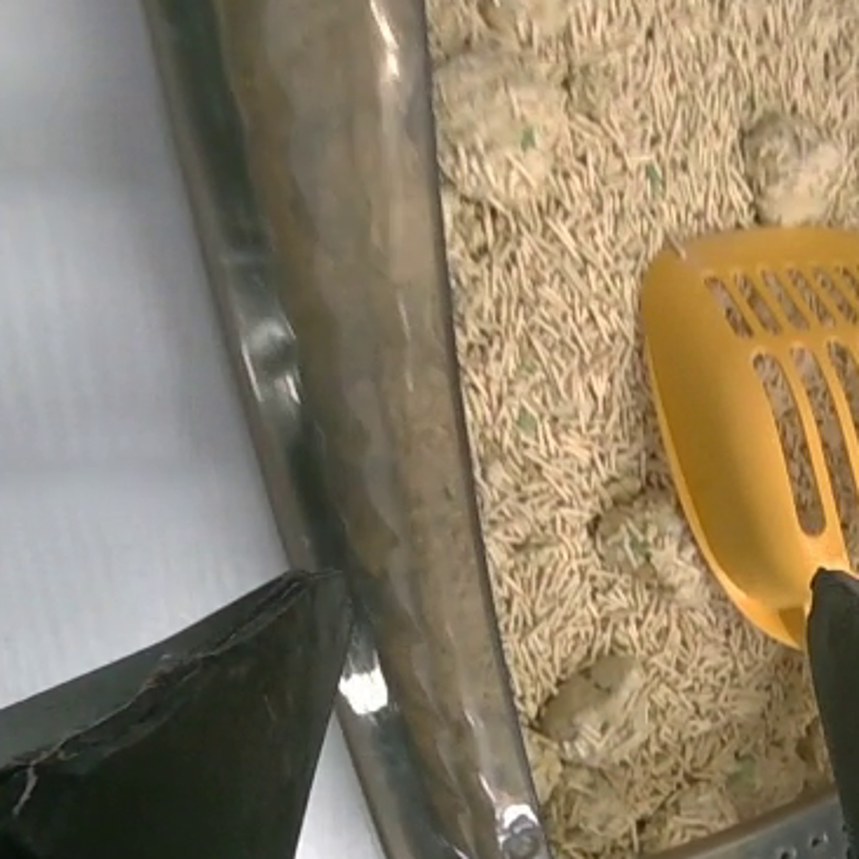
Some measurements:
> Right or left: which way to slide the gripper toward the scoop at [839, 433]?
right
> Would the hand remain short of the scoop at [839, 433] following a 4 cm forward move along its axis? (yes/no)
Yes.
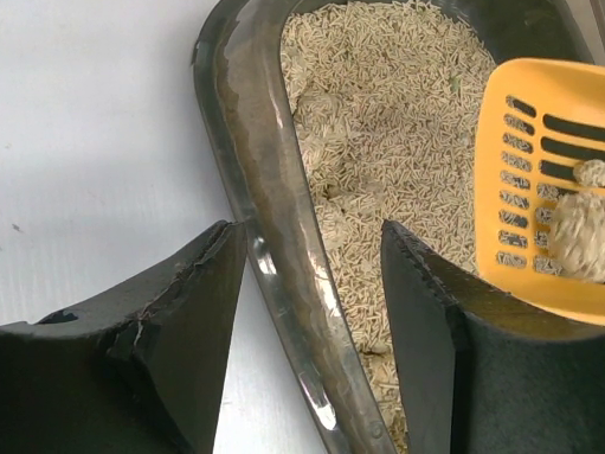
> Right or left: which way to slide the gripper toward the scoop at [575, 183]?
right
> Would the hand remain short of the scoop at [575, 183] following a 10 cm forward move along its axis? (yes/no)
No.
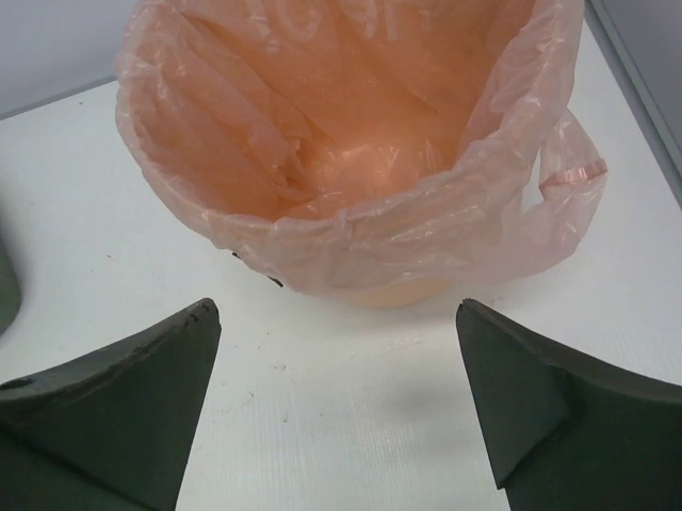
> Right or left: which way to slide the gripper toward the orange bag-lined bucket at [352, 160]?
right
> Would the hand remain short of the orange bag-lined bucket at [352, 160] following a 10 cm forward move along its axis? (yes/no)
Yes.
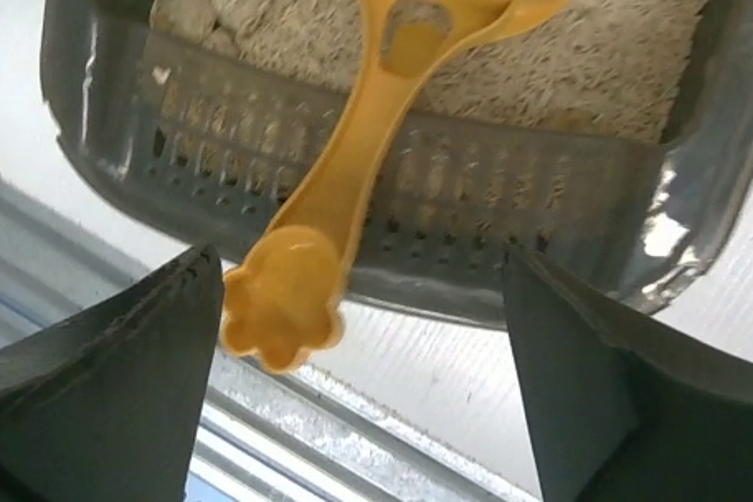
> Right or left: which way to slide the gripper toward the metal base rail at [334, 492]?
left
